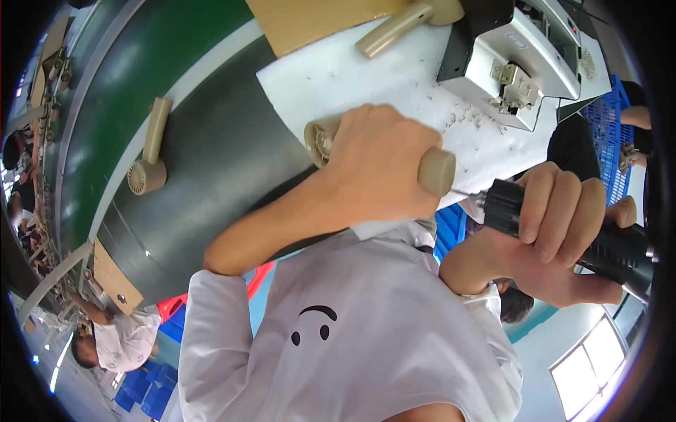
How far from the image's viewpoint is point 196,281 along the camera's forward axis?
0.729ft

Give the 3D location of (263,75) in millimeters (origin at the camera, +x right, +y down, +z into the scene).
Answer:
(-85, -165, 228)

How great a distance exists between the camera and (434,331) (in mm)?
194

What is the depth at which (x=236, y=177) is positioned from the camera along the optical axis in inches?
11.36

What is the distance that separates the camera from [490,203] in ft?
0.356

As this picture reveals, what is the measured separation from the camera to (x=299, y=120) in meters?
0.252

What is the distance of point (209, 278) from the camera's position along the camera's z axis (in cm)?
22.4

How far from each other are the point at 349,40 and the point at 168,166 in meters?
0.337

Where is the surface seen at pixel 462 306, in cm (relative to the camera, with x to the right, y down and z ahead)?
(18.5, 14.0, 24.1)

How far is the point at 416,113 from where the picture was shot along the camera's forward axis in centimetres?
24.0

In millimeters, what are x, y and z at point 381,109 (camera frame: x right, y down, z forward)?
(35, -66, 135)

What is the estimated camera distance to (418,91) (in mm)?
228

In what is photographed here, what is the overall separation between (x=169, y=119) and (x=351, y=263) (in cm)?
36.2

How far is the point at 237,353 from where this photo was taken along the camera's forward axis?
0.158 meters
